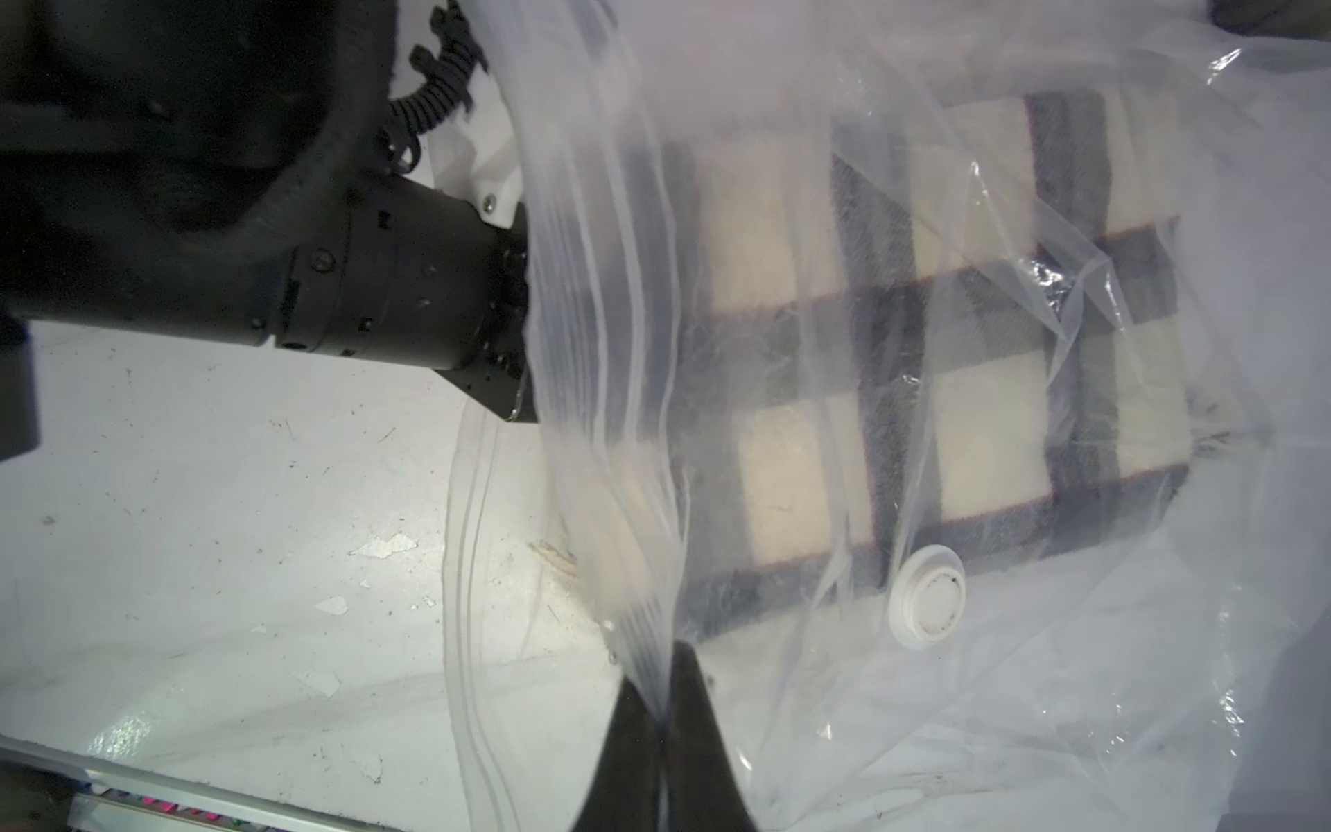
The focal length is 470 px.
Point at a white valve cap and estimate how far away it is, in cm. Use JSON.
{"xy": [930, 601], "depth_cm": 26.9}
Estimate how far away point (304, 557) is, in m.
0.280
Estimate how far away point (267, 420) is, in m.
0.274
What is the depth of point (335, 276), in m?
0.128
